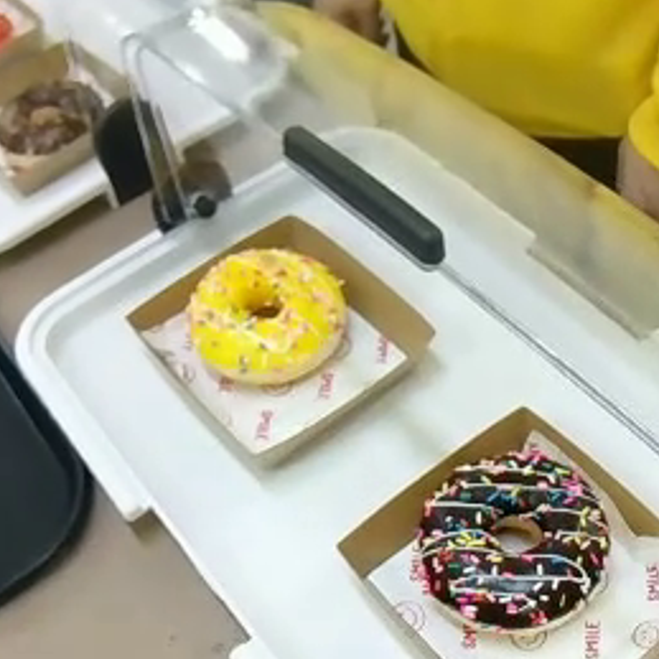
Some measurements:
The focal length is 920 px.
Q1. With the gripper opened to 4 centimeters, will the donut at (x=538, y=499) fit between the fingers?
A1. Nope.

